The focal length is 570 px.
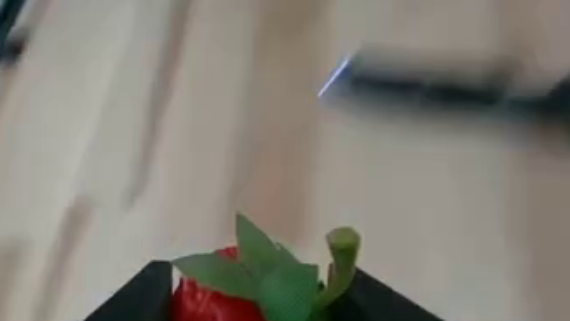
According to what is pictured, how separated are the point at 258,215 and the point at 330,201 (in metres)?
0.035

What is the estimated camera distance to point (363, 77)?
30.8 cm

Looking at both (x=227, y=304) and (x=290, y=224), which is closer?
(x=227, y=304)

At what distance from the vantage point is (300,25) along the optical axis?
354 millimetres

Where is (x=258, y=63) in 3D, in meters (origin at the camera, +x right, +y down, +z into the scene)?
(-0.017, -0.057, 0.341)

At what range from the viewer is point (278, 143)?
305mm

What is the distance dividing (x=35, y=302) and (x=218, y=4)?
0.727ft

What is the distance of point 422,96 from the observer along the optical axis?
29.7cm

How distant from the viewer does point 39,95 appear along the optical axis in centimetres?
35.9

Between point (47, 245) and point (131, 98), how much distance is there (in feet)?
0.342

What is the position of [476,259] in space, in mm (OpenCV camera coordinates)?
(80, 42, 255)

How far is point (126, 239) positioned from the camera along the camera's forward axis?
0.935 ft

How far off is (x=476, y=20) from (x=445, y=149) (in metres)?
0.089

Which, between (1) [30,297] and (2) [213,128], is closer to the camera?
(1) [30,297]

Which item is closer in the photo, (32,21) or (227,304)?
(227,304)

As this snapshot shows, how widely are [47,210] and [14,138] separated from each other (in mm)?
67

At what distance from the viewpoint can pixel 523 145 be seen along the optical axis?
284mm

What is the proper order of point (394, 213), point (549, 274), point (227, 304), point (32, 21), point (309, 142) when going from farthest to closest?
point (32, 21) → point (309, 142) → point (394, 213) → point (549, 274) → point (227, 304)

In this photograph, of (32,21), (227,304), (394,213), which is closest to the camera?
(227,304)

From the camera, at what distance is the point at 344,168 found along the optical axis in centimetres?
29.0

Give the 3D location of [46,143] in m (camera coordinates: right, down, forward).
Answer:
(-0.147, -0.011, 0.333)

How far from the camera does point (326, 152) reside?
0.298m

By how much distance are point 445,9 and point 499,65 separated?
0.050 m
